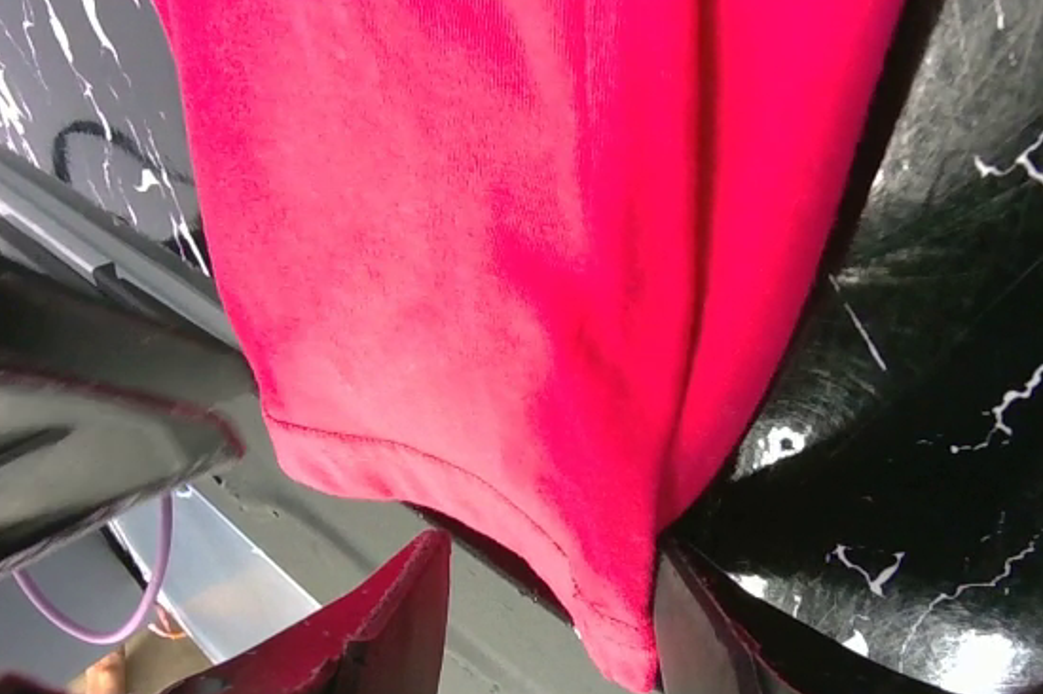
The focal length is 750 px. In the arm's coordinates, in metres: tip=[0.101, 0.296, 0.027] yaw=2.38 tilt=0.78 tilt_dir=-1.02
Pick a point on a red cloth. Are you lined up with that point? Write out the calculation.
Red cloth: at (518, 226)
Going straight down, the gripper lands at: (561, 540)
Offset right in the image ≈ -0.011 m
Offset up in the image ≈ 0.063 m
Image right, in the arm's axes = (cos(yaw), sin(yaw)) = (cos(2.38), sin(2.38)) = (-0.724, 0.690)
Image up, in the arm's axes = (-sin(yaw), cos(yaw)) = (-0.690, -0.724)
Move = offset right × image right + offset up × image up = -0.011 × (-0.724, 0.690) + 0.063 × (-0.690, -0.724) = (-0.036, -0.053) m
New position = tip + move = (0.101, 0.296) + (-0.036, -0.053) = (0.065, 0.243) m
Distance to move = √((-0.036)² + (-0.053)²) = 0.064 m
Lined up (within 0.02 m)? 0.064 ≥ 0.02, so no
